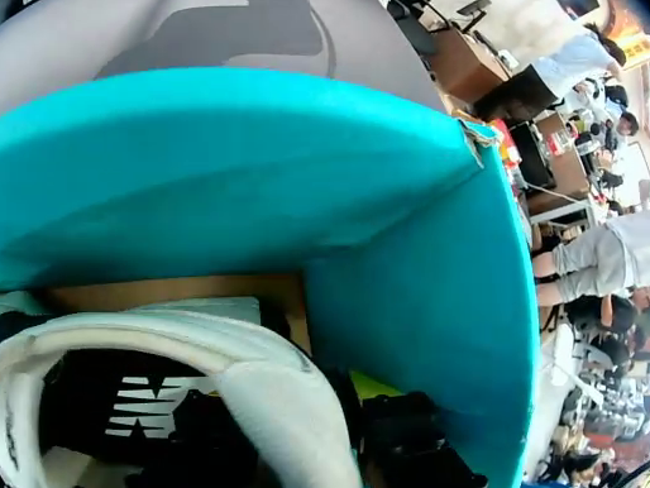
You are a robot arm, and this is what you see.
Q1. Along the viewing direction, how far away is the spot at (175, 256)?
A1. Roughly 8.9 centimetres.

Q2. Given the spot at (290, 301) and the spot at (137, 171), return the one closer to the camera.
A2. Closer: the spot at (137, 171)

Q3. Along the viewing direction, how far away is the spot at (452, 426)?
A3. It's roughly 6.0 centimetres from the lens.

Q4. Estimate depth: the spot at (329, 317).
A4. Looks like 13.1 centimetres.

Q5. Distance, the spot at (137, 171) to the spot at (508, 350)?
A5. Straight line: 8.3 centimetres.

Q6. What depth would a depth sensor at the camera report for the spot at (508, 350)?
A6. Somewhere near 4.6 centimetres.

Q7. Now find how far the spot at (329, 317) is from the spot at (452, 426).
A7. That's roughly 8.1 centimetres.

